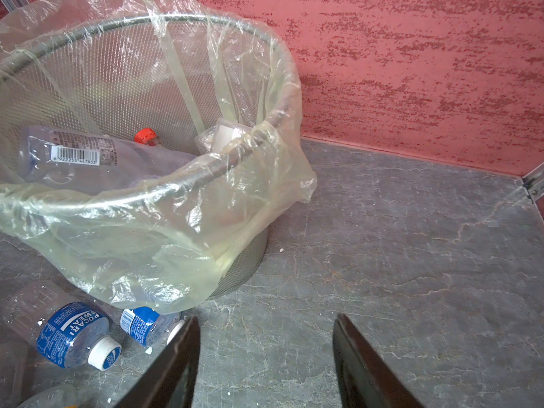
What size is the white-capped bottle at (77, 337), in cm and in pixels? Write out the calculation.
True span: about 16.4 cm
Edge pixels: (11, 299), (116, 359)
Span in pixels = sqrt((116 - 11)^2 + (359 - 299)^2) = 121 px
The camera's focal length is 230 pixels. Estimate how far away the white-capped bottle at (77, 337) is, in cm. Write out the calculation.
Depth = focal length * true span / span in pixels = 230 * 16.4 / 121 = 31.2 cm
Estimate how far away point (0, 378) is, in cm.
31.2
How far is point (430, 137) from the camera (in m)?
0.499
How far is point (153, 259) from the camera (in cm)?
15.6
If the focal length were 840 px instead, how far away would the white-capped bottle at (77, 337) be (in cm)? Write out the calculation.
Depth = focal length * true span / span in pixels = 840 * 16.4 / 121 = 113.9 cm
